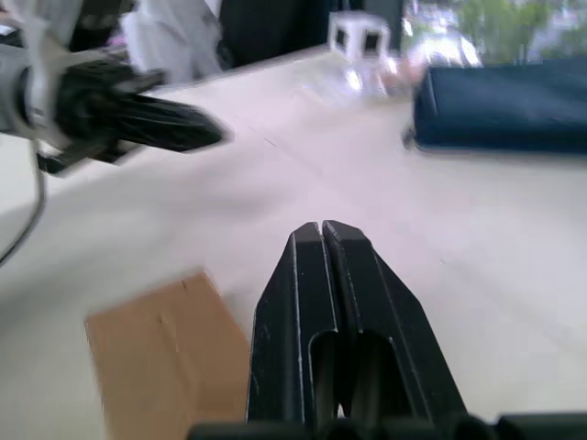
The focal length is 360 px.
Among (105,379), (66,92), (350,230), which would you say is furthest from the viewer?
(66,92)

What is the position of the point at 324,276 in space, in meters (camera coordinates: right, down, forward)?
(0.006, 0.011, 0.069)

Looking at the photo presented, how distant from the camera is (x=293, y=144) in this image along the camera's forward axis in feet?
1.394

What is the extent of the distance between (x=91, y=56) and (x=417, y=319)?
0.266 meters

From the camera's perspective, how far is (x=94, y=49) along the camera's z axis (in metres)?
0.247

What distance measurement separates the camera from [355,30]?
22.08 inches

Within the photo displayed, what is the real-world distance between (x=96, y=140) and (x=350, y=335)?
24.0 cm

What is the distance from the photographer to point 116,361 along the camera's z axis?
16.4 centimetres

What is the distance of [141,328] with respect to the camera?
17.6cm

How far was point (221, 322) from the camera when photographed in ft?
0.575

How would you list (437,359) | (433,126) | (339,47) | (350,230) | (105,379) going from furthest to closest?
1. (339,47)
2. (433,126)
3. (105,379)
4. (350,230)
5. (437,359)

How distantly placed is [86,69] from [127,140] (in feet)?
0.164

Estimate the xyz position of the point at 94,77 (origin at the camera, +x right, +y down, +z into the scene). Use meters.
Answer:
(-0.129, -0.090, 0.227)

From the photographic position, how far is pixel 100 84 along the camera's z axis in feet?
0.750

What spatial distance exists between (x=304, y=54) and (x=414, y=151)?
1.404 ft

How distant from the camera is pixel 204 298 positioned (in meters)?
0.186

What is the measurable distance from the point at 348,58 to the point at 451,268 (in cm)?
44.3

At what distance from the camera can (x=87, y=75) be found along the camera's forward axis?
0.225 m

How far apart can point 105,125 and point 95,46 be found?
0.060 m

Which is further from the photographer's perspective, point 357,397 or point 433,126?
point 433,126

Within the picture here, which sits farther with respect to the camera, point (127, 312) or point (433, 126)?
point (433, 126)

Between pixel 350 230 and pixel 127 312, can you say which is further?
pixel 127 312

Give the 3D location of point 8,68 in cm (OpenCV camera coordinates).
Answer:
(-18.1, -9.5, 22.3)
